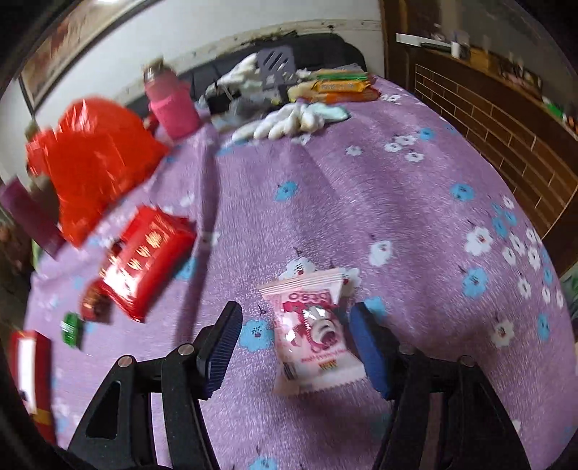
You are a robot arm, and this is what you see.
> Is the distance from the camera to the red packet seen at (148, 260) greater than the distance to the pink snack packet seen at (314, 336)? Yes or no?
Yes
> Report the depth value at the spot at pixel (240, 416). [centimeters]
The depth is 11.0 centimeters.
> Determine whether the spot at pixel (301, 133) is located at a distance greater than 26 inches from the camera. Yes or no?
No
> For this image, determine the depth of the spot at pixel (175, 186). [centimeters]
26.2 centimeters from the camera.
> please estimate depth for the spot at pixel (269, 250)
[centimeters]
Close to 17.9 centimeters.
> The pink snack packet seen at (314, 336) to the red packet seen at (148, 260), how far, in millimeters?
Roughly 157 millimeters.
